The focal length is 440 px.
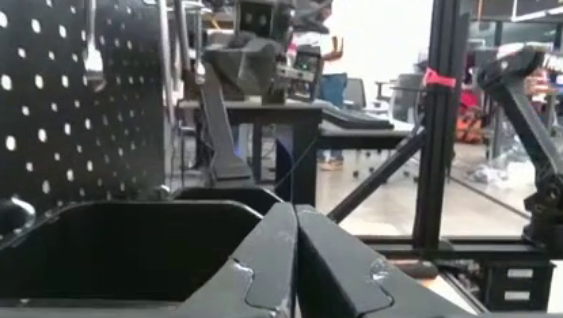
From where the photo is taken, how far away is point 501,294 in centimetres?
83.9

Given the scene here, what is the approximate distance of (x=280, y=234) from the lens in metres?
0.08

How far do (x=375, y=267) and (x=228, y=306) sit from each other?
1.01 inches

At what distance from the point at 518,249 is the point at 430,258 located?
0.18 m

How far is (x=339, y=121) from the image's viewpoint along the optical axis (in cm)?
144.6

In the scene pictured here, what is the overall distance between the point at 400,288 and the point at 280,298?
18 millimetres

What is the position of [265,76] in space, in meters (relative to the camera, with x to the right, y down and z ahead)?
(-0.020, -0.099, 0.529)

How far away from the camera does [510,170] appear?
5216 mm

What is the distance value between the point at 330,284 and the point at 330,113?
4.961 feet

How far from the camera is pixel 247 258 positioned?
0.07 metres

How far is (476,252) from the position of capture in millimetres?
828

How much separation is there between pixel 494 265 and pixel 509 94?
319 millimetres

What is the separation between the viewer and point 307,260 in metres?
0.09

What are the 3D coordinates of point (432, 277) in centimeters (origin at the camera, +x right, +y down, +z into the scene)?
(24.9, 19.7, 74.6)

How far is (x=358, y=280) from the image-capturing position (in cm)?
6.8

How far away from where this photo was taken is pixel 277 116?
1.32 meters

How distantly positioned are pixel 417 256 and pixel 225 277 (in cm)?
79.2

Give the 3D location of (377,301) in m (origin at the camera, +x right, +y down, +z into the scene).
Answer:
(0.013, 0.019, 0.061)
